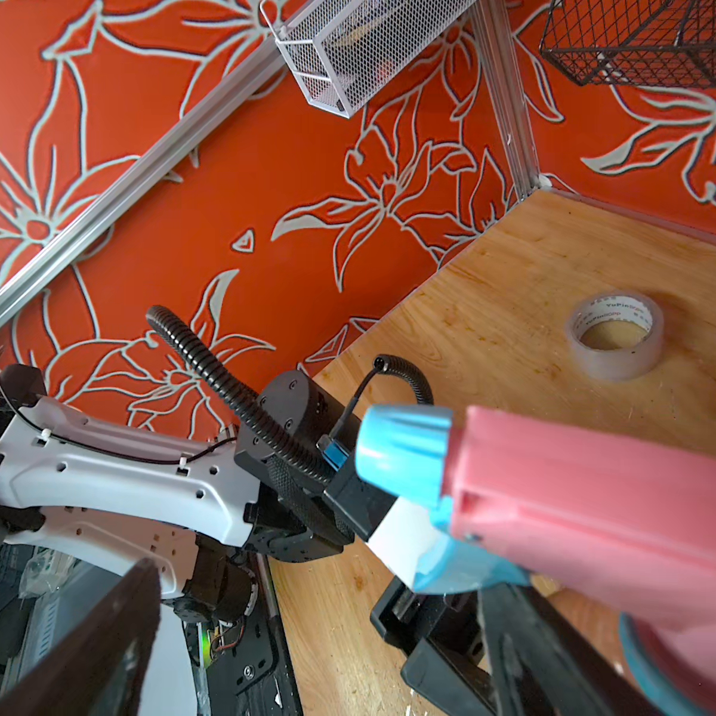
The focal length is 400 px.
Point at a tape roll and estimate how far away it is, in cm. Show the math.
Location: (618, 364)
Endpoints: (614, 292), (614, 380)
Span in pixels = 380 - 292 = 88 px
Real span: about 10.3 cm
Distance = focal length * real span / span in pixels = 400 * 10.3 / 88 = 46.8 cm
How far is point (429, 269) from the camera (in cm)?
81.0
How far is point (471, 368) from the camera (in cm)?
58.9
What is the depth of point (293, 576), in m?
0.55
